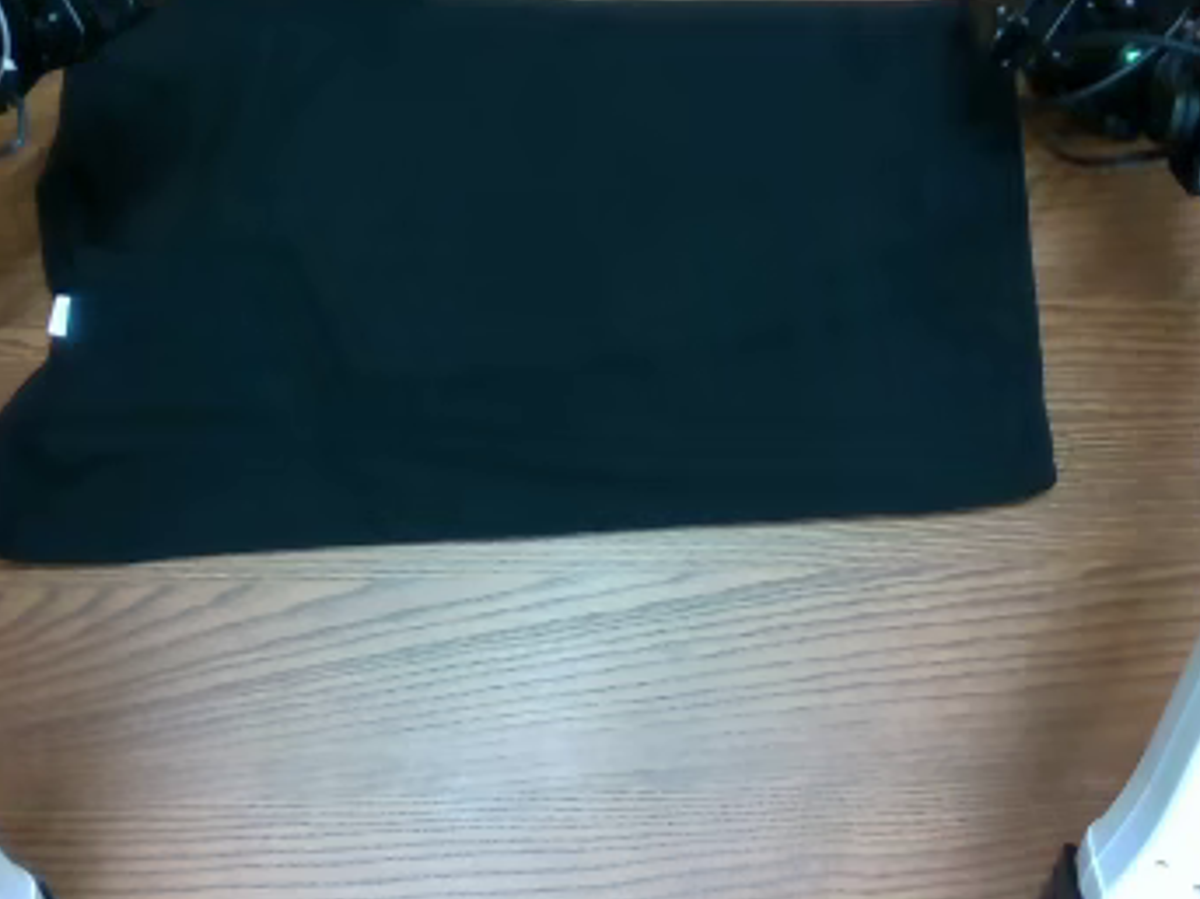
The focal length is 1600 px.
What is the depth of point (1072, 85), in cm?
91.9
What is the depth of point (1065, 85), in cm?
92.1
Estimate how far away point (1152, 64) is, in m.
0.87
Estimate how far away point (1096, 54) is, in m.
0.90
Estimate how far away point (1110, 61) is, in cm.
88.9
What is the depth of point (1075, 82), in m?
0.91
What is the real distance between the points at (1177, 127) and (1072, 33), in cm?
14.4
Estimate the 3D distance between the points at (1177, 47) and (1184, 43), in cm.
0.5
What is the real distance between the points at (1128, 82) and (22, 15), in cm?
58.8
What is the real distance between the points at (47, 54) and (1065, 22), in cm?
55.7
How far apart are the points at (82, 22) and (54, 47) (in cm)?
2.3
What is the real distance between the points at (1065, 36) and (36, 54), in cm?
56.5
